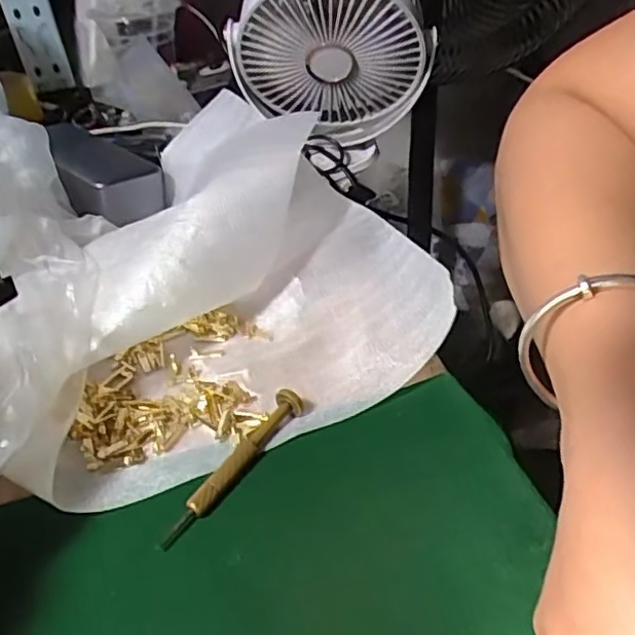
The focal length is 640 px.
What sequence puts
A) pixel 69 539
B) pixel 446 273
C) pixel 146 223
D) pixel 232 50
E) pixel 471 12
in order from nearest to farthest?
pixel 69 539, pixel 446 273, pixel 146 223, pixel 232 50, pixel 471 12

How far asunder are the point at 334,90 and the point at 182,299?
0.286 m

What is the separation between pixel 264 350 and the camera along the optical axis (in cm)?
36.1

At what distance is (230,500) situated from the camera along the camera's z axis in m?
0.282

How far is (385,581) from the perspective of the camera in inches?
9.91

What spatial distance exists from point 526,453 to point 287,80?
3.186 feet

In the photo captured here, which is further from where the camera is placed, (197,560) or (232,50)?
(232,50)

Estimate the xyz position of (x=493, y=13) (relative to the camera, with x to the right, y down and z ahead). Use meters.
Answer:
(0.243, -0.419, 0.884)

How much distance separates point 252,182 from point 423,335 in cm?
12.8

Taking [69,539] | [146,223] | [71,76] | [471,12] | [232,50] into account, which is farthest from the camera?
[471,12]

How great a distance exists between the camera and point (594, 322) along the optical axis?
0.609 ft

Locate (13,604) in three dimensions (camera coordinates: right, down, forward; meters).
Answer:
(-0.120, 0.114, 0.253)

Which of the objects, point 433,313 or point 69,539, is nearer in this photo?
point 69,539

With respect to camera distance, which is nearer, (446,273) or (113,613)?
(113,613)

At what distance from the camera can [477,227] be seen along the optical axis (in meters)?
1.400

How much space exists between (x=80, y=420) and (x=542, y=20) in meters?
0.855

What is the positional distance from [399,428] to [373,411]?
0.052ft

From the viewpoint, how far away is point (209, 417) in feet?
1.059

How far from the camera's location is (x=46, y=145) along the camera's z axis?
442 mm

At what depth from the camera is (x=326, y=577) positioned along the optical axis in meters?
0.254

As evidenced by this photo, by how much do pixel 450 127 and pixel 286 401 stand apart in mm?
1112

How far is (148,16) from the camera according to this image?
651 millimetres

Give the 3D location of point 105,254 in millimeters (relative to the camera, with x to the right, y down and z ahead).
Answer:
(-122, -36, 368)
